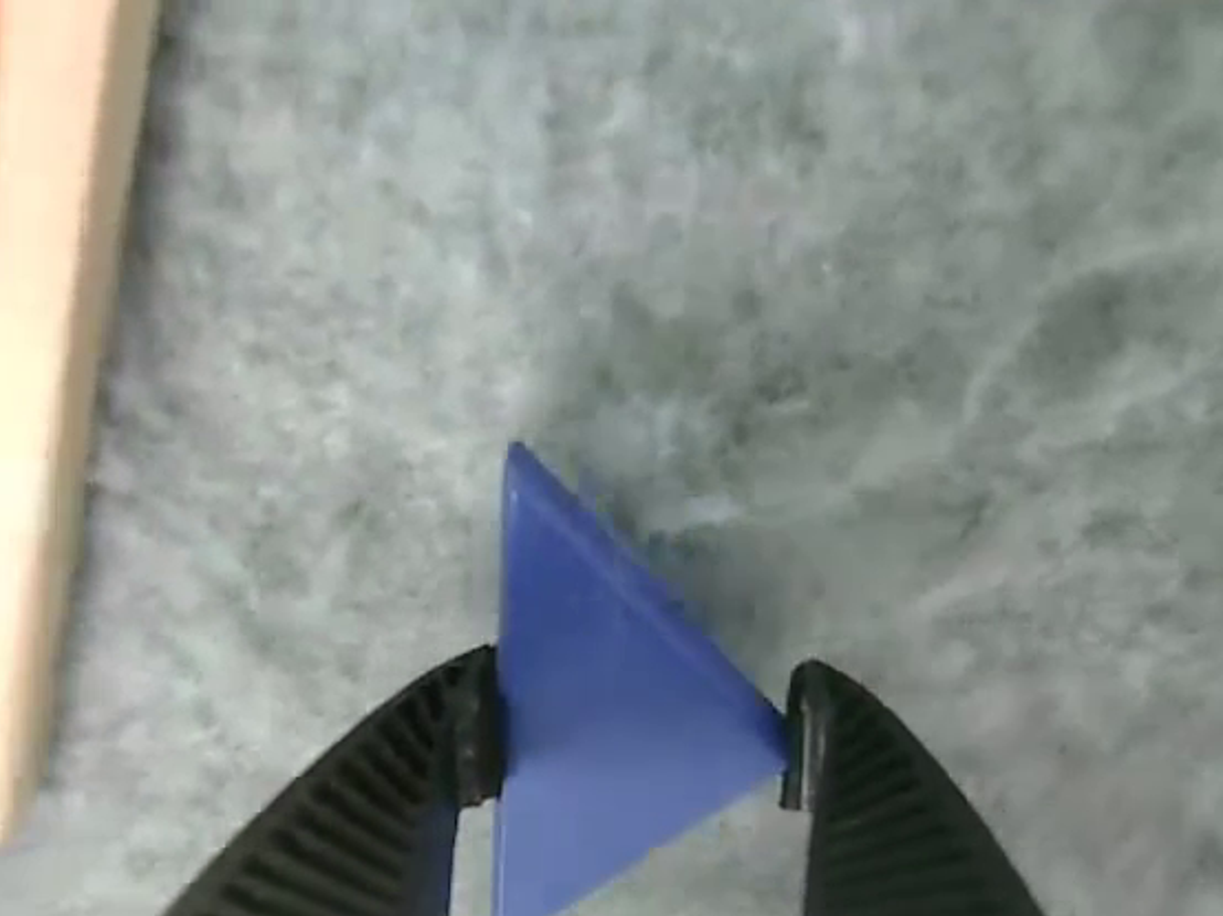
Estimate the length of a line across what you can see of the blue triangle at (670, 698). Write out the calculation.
Real size ≈ 3.1 cm
Endpoints: (501, 695), (765, 700)
Apparent size = √((765 - 501)² + (700 - 695)²) = 264 px
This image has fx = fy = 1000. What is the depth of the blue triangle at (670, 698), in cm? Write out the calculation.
Distance from the camera = focal length · real size / apparent size = 1000 · 3.1 / 264 = 11.7 cm
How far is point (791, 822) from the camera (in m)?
0.143
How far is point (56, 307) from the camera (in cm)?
10.2
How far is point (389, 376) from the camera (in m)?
0.115
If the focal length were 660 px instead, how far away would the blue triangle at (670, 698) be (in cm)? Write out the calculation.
Distance from the camera = focal length · real size / apparent size = 660 · 3.1 / 264 = 7.8 cm
